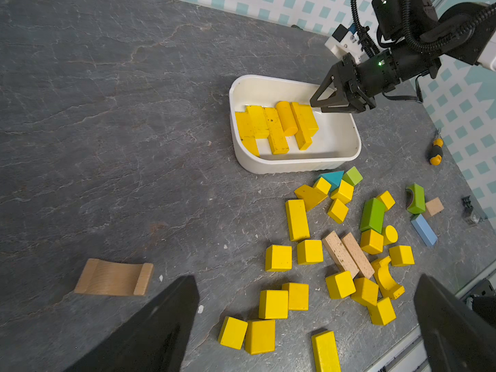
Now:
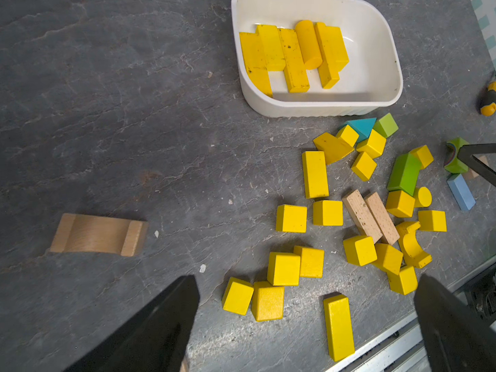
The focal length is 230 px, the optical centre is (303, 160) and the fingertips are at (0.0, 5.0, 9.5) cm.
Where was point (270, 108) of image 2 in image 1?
[258, 166]
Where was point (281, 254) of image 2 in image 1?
[271, 290]
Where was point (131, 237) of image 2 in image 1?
[143, 277]
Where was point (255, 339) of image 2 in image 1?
out of view
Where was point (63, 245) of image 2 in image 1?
[86, 287]
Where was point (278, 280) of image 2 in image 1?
[269, 314]
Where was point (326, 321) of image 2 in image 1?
[315, 357]
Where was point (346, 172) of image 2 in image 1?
[324, 217]
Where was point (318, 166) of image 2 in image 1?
[299, 212]
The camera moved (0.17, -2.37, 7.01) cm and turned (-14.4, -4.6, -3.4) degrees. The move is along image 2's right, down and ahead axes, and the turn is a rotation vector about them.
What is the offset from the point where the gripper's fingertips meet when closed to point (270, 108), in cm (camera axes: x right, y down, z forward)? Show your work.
Match in image 1: (258, 166)
Lens distortion: small
With the camera's turn undone = (258, 166) rotated by (14.4, 4.6, 3.4) degrees = (278, 105)
Shift in x = 278 - 270 = 8 px, too small to triangulate
Depth ≈ 27.1 cm
Right of the camera ≈ -3.9 cm
Down from the camera ≈ -5.8 cm
From the fingertips = (right, down, depth) - fingertips = (-3.9, -5.8, 27.1) - (0.0, 5.0, 9.5) = (-3.9, -10.8, 17.6) cm
If I closed now, would that point be between the fingertips? no
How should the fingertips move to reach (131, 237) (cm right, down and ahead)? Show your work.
Match in image 1: (143, 277)
Lens distortion: small
With the camera's turn undone = (143, 277) rotated by (14.4, 4.6, 3.4) degrees = (176, 200)
Shift in x = 176 - 131 = 45 px
Pixels from centre = 176 - 303 = -127 px
Depth = (focal length · move right - pixels from centre · move ahead) / shift = (230 · 0.17 - (-127) · 7.01) / 45 = (39.1 - (-890.27)) / 45 = 929.37 / 45 = 20.7 cm
Right of the camera ≈ -15.6 cm
Down from the camera ≈ 6.5 cm
From the fingertips = (right, down, depth) - fingertips = (-15.6, 6.5, 20.7) - (0.0, 5.0, 9.5) = (-15.6, 1.5, 11.2) cm
If I closed now, would that point be between the fingertips? no
